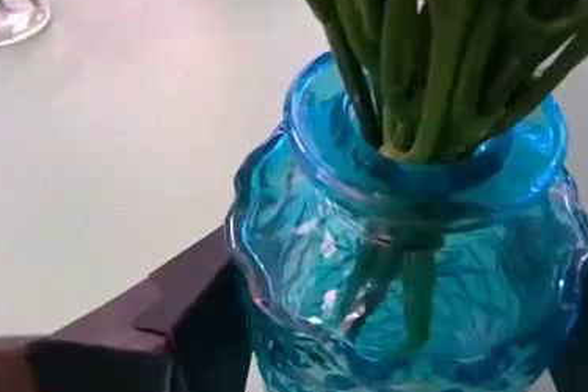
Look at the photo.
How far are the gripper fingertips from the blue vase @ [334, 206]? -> 1.7 inches
